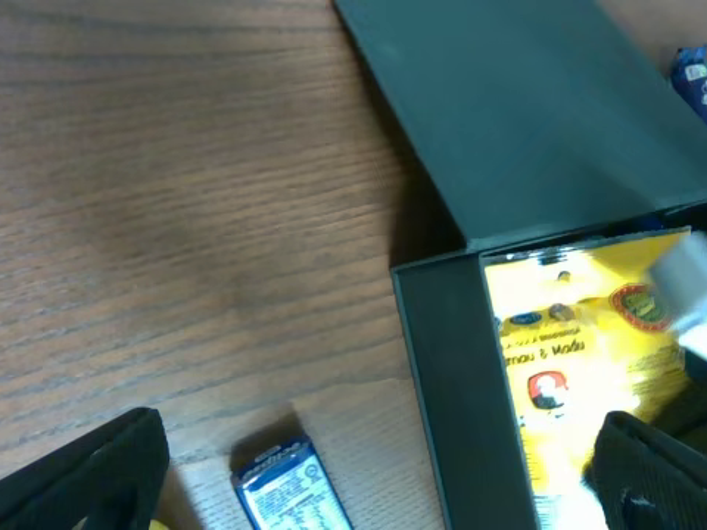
Prompt: Ranking pixel (130, 124) and pixel (662, 507) by distance from the camera, which comes out farther?
A: pixel (130, 124)
B: pixel (662, 507)
Response: A

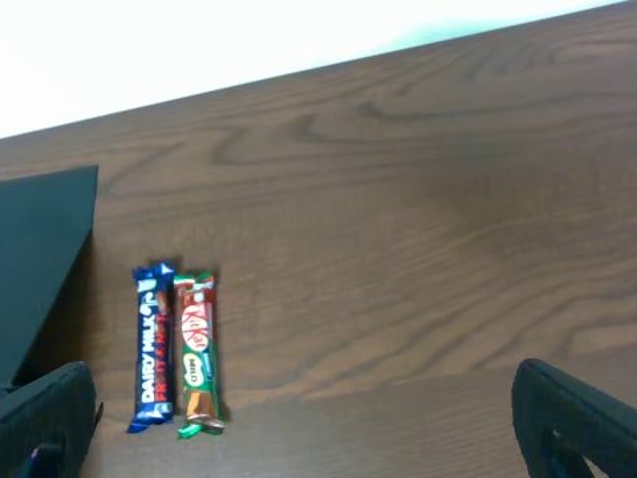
Prompt: Ranking pixel (23, 80) and pixel (576, 267) by distance from the camera, which comes out farther?
A: pixel (576, 267)
B: pixel (23, 80)
Response: B

